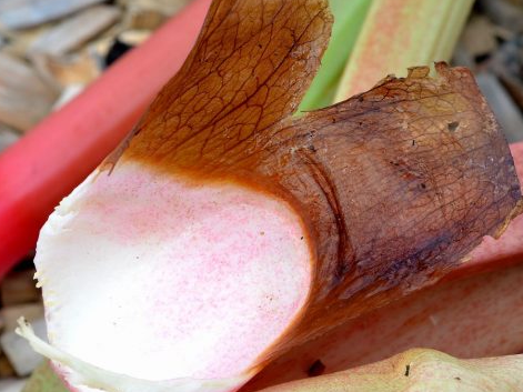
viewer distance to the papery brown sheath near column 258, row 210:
42.6 cm
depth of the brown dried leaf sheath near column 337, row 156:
41.7 cm
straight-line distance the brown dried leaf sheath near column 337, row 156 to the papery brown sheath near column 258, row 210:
2.6 cm
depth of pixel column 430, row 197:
42.0 cm
